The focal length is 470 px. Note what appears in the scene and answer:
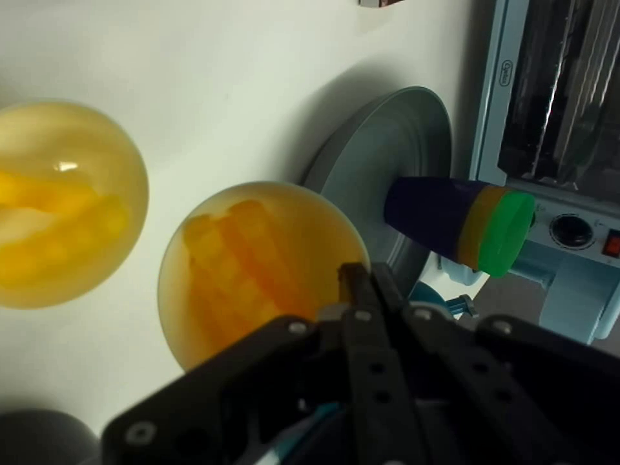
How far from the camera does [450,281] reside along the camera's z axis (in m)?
0.809

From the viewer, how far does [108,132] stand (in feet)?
0.597

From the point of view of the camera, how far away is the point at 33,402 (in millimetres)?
239

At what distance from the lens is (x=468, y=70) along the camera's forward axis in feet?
1.812

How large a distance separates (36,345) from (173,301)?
0.380ft

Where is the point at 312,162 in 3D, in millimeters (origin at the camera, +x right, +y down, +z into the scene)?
(2, -54, 369)

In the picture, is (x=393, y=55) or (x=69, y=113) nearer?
(x=69, y=113)

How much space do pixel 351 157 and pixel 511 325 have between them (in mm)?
290

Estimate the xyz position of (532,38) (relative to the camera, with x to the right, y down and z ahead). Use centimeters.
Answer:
(21.0, -18.5, 46.9)

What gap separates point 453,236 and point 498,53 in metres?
0.197

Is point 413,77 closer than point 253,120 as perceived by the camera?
No

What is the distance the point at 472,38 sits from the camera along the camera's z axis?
53.2 cm

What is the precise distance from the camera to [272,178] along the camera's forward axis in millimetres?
337

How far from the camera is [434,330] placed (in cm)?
12.3

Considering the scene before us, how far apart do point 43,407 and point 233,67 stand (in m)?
0.216

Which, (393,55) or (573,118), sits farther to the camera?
(573,118)

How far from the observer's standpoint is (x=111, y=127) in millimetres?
183

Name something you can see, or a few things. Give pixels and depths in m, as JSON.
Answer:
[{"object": "round pale bowl", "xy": [329, 236], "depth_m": 0.167}]
